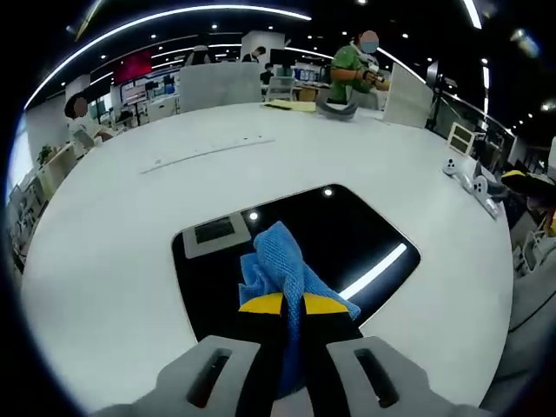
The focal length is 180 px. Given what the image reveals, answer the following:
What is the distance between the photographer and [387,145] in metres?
0.461

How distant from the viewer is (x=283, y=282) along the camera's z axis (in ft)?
0.361

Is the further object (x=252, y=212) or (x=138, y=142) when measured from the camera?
(x=138, y=142)

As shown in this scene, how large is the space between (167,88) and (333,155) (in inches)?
230.77

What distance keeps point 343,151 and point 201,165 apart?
28.4 centimetres

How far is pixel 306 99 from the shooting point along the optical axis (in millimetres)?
3867

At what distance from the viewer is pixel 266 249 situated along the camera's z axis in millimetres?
127

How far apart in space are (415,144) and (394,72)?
0.461 m

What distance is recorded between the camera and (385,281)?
14.3 centimetres

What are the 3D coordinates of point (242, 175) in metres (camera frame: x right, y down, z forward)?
(-0.068, -0.055, 0.263)

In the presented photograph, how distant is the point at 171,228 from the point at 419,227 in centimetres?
31.2

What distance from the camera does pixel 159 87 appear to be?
3321 millimetres

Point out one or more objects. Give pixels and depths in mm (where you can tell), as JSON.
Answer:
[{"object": "cleaning cloth", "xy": [282, 261], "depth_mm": 118}, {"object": "mirror", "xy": [347, 239]}, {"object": "white table", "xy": [131, 226], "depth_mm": 170}]

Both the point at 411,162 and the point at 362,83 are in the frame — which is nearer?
the point at 411,162

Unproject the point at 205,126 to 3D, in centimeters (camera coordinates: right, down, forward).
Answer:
(-25.1, -26.1, 47.2)

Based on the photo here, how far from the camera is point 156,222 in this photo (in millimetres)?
180

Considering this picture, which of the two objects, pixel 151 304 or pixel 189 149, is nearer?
pixel 151 304

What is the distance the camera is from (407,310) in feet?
0.406
